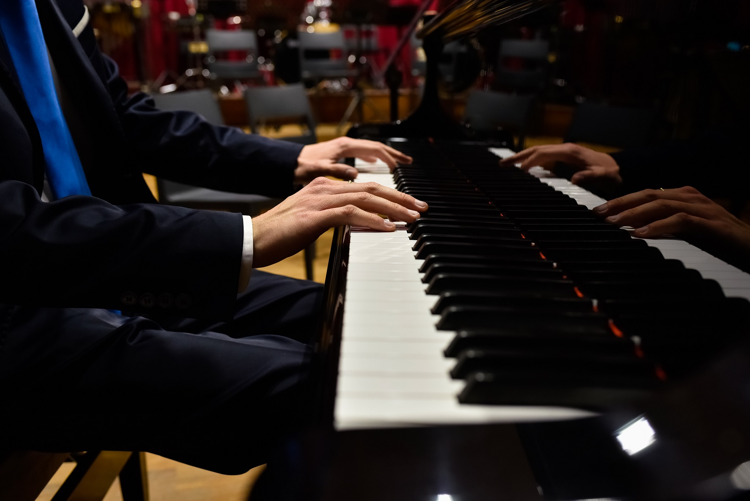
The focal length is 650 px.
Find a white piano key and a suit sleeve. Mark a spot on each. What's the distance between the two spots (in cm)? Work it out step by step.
White piano key: at (436, 412), depth ≈ 34.8 cm
Suit sleeve: at (200, 146), depth ≈ 84.0 cm
Gap in the image plane ≈ 34.0 cm
Depth gap = 84.0 - 34.8 = 49.2 cm
Straight-line distance = √(gap in the image plane² + depth gap²) = √(34.0² + 49.2²) = 59.8 cm
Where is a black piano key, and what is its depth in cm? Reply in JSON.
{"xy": [556, 368], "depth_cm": 36.8}
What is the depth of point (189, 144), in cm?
83.7
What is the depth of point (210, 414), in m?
0.550
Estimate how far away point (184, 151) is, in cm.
83.9
